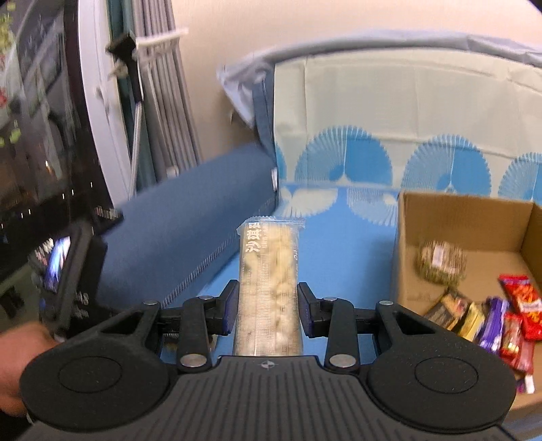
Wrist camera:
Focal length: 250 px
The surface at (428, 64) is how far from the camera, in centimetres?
47.1 cm
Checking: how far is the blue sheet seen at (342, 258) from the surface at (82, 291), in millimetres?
411 mm
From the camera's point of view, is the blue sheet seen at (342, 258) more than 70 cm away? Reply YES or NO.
NO
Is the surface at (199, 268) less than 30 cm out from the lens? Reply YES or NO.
NO
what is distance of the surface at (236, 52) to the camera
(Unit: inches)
32.3 in
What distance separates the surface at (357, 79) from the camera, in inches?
22.4 in
